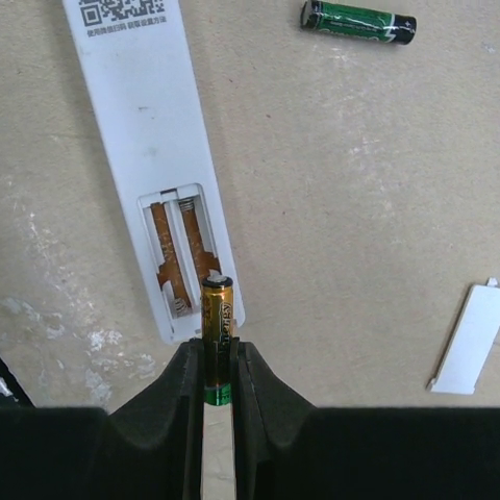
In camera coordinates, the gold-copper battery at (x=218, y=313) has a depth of 14 cm.
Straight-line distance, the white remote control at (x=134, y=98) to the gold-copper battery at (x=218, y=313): 7 cm.
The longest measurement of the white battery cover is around 6 cm.
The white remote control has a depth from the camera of 15 cm.
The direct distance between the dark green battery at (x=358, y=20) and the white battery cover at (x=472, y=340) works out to 16 cm.
